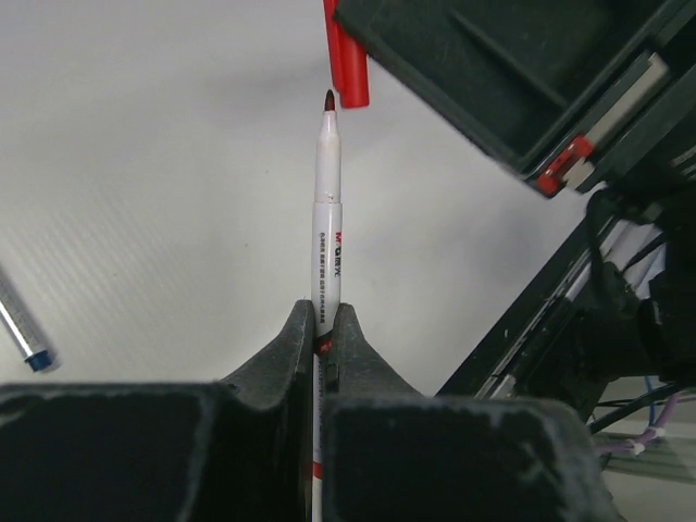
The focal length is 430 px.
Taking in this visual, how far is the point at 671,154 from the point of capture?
143 mm

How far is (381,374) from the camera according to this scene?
0.086m

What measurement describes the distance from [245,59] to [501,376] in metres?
0.323

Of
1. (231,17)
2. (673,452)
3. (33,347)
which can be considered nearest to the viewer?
(33,347)

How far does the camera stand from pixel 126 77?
277 millimetres

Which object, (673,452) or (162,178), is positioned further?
(673,452)

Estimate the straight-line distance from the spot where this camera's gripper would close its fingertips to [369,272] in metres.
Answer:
0.170

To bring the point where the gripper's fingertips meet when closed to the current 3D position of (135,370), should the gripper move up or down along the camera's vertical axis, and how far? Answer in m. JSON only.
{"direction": "down", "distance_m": 0.040}

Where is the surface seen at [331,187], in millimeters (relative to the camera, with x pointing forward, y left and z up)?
(138, 5, 25)

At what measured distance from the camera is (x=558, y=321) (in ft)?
1.268

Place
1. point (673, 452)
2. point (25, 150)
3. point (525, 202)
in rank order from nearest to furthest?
1. point (25, 150)
2. point (525, 202)
3. point (673, 452)

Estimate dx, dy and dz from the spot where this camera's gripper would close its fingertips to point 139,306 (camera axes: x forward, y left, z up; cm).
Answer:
(9.4, 12.0, -0.5)

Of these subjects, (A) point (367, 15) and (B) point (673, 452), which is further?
(B) point (673, 452)

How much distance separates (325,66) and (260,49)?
55mm

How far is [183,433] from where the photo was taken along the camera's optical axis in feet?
0.107

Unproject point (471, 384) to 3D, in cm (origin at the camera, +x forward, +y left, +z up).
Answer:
(34.2, -10.0, -9.7)

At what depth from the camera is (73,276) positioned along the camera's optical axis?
232mm

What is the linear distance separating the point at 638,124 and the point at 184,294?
23.4 cm

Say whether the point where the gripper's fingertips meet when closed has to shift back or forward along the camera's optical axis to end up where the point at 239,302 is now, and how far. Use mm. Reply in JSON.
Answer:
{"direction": "forward", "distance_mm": 120}

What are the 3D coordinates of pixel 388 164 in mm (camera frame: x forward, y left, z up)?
(356, -35, 83)

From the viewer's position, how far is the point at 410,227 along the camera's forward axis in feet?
1.139

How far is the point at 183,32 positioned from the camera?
0.305m

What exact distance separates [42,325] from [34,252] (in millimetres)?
40

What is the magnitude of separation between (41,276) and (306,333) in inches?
7.48

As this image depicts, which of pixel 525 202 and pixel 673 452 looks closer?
pixel 525 202

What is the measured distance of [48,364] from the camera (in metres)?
0.212
